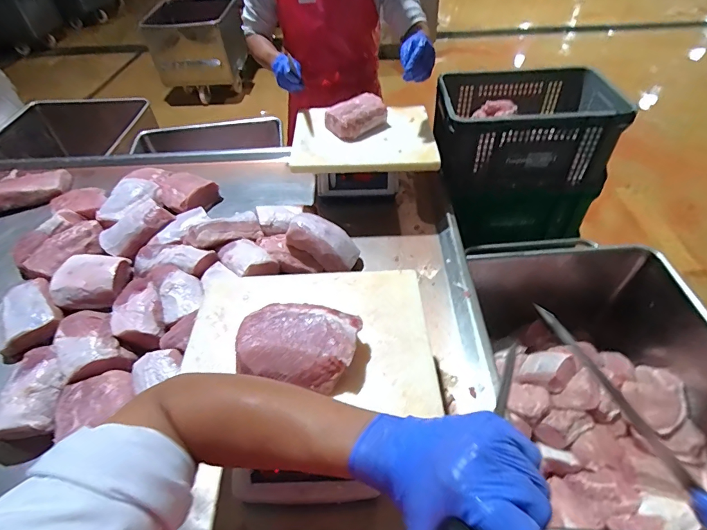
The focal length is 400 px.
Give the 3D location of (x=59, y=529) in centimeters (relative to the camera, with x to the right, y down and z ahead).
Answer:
(-17.3, 15.6, 23.6)

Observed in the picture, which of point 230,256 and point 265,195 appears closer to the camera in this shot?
point 230,256

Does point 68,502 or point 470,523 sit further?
point 68,502

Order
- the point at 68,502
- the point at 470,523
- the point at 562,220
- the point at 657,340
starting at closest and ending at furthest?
1. the point at 470,523
2. the point at 68,502
3. the point at 657,340
4. the point at 562,220

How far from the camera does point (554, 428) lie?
1.015 meters

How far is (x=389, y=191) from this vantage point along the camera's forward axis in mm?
1124

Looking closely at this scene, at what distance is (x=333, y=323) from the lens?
58.4 centimetres

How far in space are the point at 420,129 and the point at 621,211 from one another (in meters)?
1.763

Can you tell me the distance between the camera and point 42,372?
0.715 metres

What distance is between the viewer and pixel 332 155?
38.95 inches

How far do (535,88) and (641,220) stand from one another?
1.308 meters

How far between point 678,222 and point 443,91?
176.0 centimetres

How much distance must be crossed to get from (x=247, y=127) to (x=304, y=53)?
0.711 metres

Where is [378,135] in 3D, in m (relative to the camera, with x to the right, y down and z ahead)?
(0.065, -0.341, 1.055)

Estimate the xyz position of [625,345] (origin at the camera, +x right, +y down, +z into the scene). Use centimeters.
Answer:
(84.9, 25.2, 125.1)

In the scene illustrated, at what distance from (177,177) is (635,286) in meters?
1.396

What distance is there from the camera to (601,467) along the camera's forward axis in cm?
97.8

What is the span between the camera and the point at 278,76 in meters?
1.134

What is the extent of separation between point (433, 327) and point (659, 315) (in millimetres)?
755

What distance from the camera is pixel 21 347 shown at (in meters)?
0.802

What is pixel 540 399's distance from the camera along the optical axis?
106.1 cm

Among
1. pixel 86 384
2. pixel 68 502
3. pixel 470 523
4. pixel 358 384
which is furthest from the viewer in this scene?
pixel 86 384

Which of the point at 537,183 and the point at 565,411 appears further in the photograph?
the point at 537,183
